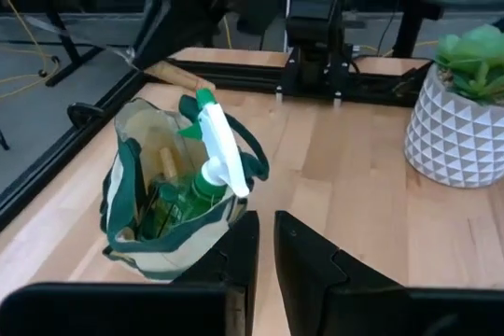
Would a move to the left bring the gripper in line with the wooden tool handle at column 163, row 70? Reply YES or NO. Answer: YES
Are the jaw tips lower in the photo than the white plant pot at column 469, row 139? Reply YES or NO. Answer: YES.
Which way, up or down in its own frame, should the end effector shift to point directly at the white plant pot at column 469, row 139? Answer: The gripper should go down.
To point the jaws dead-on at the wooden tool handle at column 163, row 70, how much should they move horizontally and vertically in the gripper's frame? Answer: Move 7.5cm left and 4.8cm up.
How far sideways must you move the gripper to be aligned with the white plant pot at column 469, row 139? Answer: I'd say 25.2cm right.
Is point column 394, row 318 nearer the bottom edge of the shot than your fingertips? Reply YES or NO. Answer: YES.
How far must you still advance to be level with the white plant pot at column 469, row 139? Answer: 23.4cm.
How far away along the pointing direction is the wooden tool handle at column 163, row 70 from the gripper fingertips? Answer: That'd be 18.7cm.
